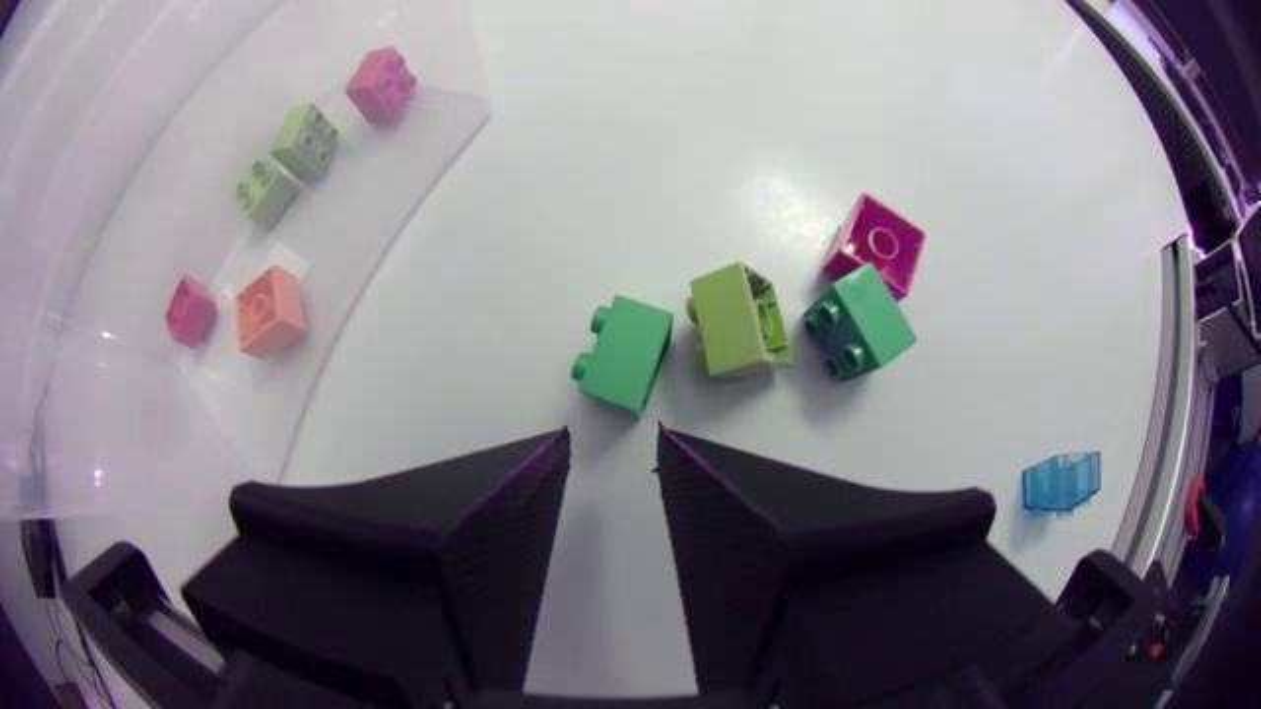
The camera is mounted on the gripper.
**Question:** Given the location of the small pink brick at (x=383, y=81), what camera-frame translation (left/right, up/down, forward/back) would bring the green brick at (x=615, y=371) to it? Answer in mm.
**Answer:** left: 86, up: 103, forward: 4

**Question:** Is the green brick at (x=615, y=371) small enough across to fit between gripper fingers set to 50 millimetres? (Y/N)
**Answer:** Y.

